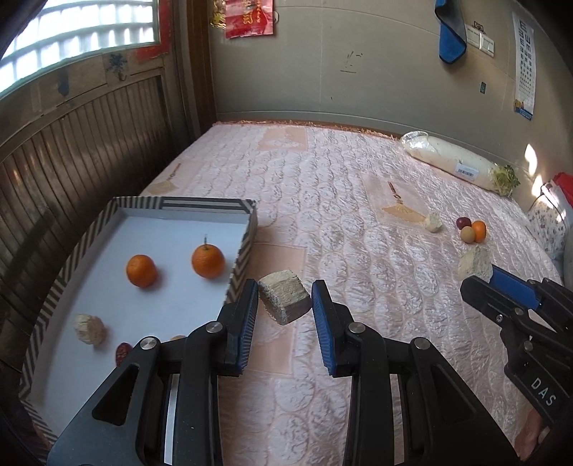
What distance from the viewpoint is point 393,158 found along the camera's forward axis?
411mm

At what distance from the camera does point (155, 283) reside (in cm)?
20.1

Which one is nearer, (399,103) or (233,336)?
(233,336)

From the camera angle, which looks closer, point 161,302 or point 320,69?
point 161,302

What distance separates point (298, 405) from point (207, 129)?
0.81 meters

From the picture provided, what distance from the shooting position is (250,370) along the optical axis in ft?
0.49

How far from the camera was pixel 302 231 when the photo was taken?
10.12 inches

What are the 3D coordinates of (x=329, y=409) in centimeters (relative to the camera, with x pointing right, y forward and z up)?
(3.5, 12.3, -13.0)

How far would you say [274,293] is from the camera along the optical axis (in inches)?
4.33

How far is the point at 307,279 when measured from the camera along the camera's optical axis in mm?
209

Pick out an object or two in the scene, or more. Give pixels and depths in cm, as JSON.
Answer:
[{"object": "tan block", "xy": [285, 302], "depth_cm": 10.8}, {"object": "striped box", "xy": [247, 247], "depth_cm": 21.2}]

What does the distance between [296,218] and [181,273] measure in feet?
0.49

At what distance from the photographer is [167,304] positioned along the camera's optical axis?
185 mm

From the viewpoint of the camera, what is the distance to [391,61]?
19.41 inches

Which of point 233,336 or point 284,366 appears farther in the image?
point 284,366

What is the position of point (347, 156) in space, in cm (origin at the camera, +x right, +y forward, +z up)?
(12.5, 40.2, 15.2)

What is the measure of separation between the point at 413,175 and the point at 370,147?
125mm

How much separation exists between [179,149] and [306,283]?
0.61 meters
